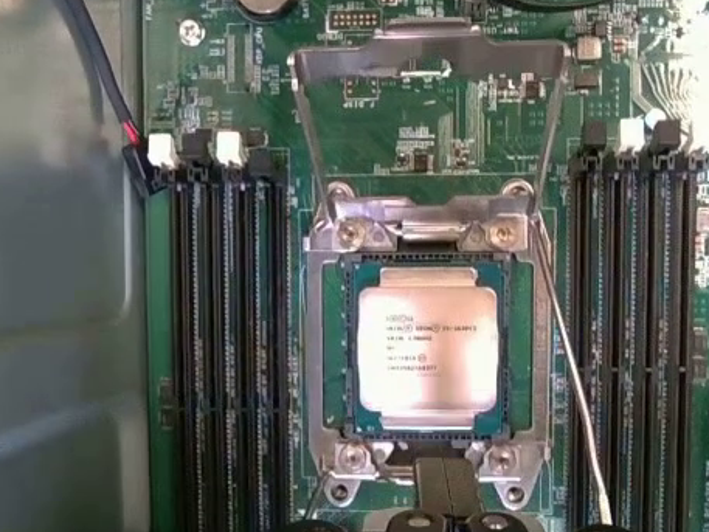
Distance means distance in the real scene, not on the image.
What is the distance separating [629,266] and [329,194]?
96 mm

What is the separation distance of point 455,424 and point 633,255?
2.99 inches

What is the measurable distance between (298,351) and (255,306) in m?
0.020

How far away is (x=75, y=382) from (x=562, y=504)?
0.150 m

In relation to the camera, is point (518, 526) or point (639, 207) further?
point (639, 207)

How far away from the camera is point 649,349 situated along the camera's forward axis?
0.596 feet

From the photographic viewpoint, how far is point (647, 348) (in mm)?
182

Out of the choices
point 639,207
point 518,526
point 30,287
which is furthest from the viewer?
point 639,207

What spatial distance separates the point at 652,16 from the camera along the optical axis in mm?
187

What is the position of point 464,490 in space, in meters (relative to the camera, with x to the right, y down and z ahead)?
(0.023, 0.047, 0.124)

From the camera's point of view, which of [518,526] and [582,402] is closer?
[518,526]

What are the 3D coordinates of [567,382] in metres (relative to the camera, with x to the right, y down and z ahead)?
(0.067, 0.036, 0.185)

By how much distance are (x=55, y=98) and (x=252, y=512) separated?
0.135 metres

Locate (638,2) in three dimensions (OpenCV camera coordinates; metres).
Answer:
(0.088, -0.081, 0.188)

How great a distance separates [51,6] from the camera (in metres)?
0.165

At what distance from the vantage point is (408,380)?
0.186 m

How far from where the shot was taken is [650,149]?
0.174 m

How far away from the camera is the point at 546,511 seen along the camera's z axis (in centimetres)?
18.7

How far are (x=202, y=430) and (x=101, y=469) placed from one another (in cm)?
3.2

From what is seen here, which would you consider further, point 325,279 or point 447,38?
point 325,279

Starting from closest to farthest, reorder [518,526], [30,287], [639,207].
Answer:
[518,526]
[30,287]
[639,207]

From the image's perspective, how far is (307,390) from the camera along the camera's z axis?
0.196 metres

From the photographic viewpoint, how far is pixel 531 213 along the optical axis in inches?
7.44
